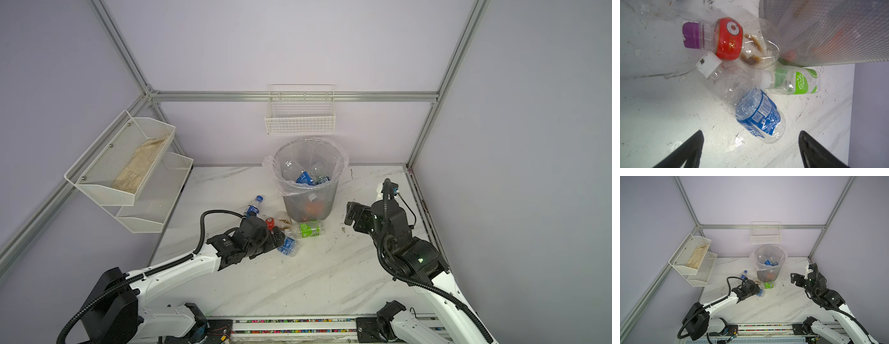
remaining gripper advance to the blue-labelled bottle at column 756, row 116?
Roughly 3.8 cm.

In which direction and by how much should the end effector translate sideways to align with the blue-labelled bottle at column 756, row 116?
0.8 cm right, more or less.

